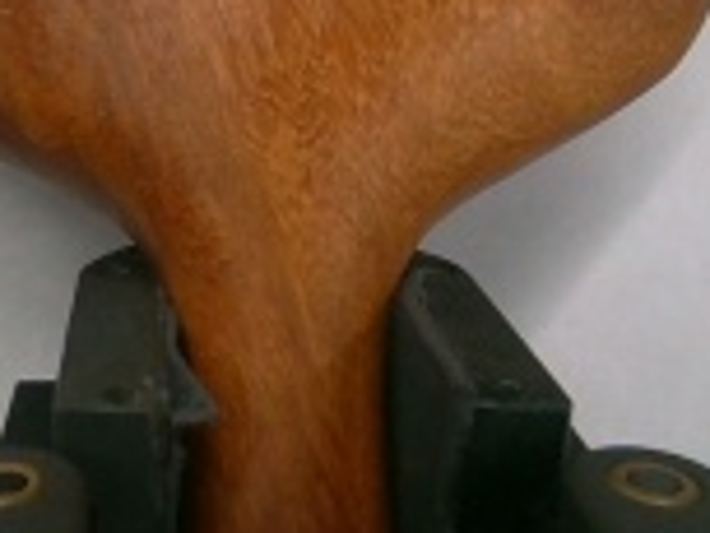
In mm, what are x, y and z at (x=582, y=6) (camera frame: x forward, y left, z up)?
(98, -20, 23)

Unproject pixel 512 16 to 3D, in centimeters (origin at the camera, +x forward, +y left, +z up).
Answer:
(9.6, -1.3, 2.2)

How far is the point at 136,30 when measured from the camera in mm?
87

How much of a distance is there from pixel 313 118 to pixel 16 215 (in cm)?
4.7

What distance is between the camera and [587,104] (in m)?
0.100

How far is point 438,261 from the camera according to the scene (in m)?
0.097

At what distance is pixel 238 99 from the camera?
8.8 centimetres

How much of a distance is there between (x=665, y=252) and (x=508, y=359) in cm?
5.6

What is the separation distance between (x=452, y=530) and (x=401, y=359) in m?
0.016

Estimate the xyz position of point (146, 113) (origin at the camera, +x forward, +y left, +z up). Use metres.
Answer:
(0.087, 0.018, 0.013)

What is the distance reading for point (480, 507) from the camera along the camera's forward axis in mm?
77

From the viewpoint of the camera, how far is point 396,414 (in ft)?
0.287

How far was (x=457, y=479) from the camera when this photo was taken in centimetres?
7.6

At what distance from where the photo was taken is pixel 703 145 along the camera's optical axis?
0.136 metres

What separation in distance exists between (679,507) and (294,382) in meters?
0.030

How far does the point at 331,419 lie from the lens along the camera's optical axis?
0.283ft

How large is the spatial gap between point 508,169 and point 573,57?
1.1 centimetres

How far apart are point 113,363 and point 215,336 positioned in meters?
0.011
